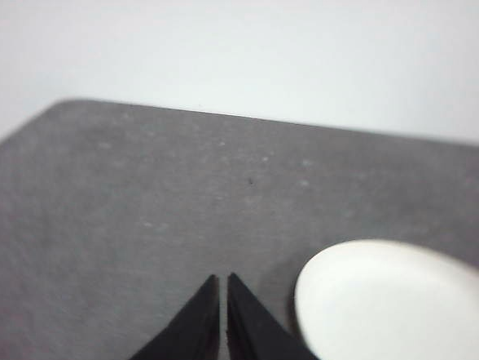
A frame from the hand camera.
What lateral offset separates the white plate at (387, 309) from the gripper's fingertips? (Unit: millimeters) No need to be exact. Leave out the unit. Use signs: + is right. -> 134
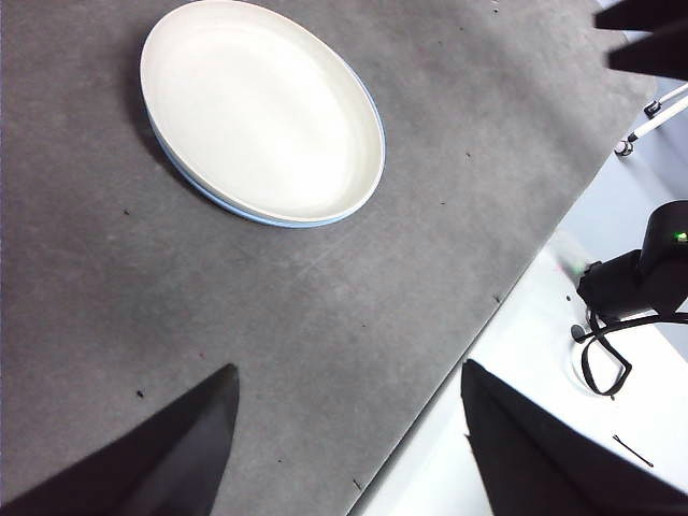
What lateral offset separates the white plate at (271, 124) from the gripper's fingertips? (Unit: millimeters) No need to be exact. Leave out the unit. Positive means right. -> -70
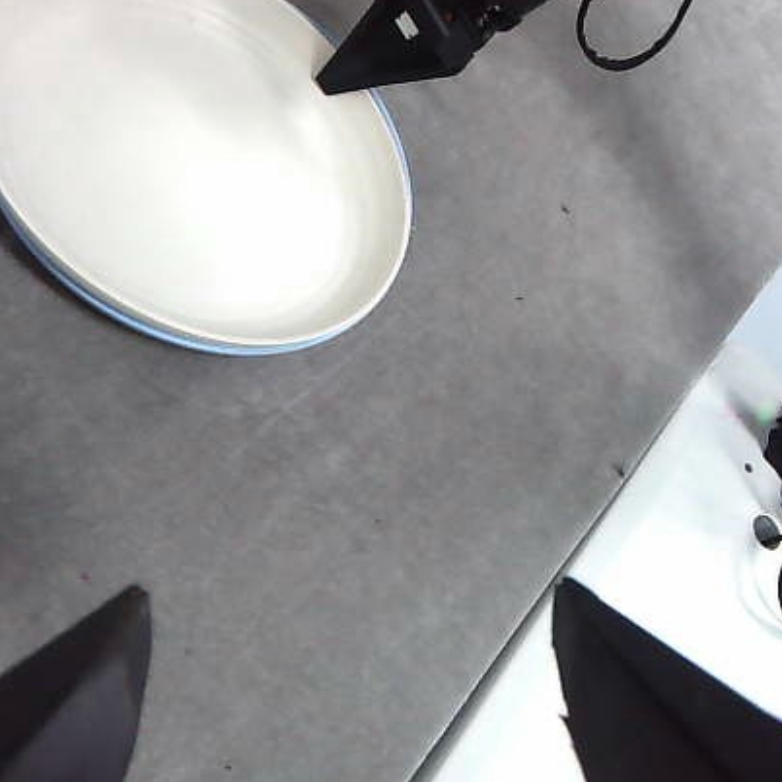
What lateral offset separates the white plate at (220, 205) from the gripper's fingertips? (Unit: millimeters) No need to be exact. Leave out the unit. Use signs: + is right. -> -64
